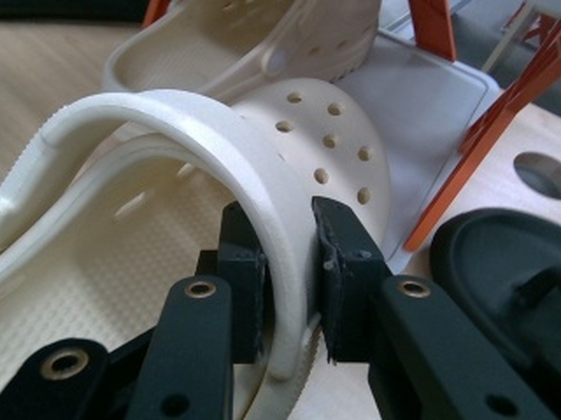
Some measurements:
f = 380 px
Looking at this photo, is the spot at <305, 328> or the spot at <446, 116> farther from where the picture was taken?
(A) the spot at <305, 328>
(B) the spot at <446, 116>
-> (B) the spot at <446, 116>
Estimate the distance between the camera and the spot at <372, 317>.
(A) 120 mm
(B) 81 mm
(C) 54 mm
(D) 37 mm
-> (B) 81 mm
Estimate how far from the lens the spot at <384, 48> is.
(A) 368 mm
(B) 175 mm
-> (A) 368 mm
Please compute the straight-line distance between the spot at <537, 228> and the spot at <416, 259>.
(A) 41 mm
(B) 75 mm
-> (B) 75 mm
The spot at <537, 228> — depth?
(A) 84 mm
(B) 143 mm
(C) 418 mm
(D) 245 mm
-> (D) 245 mm
